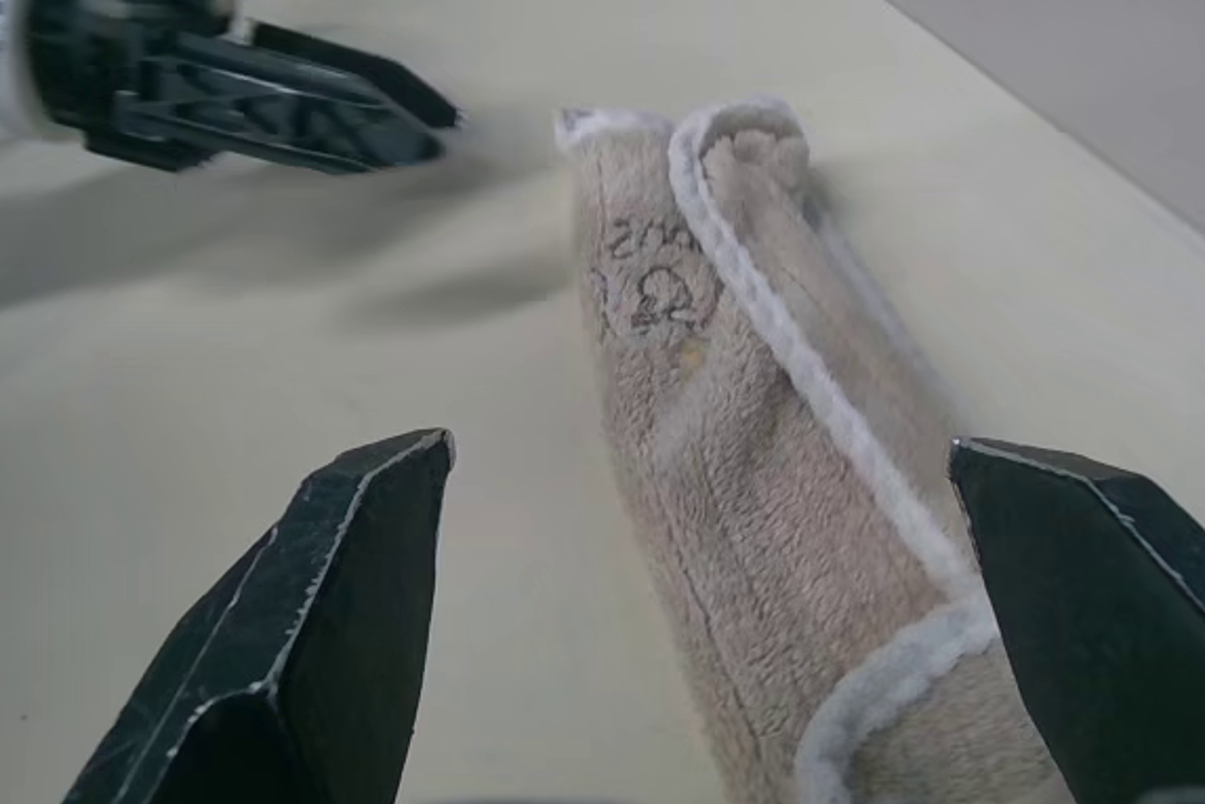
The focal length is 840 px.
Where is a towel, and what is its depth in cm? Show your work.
Location: (785, 474)
Endpoints: (634, 523), (958, 425)
Span in the image = sqrt((958 - 634)^2 + (523 - 425)^2) = 338 px
Physical span ≈ 8.7 cm
Depth = focal length * physical span / span in the image = 840 * 8.7 / 338 = 21.6 cm
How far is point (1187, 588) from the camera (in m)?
0.064
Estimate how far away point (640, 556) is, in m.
0.201
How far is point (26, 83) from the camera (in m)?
0.226
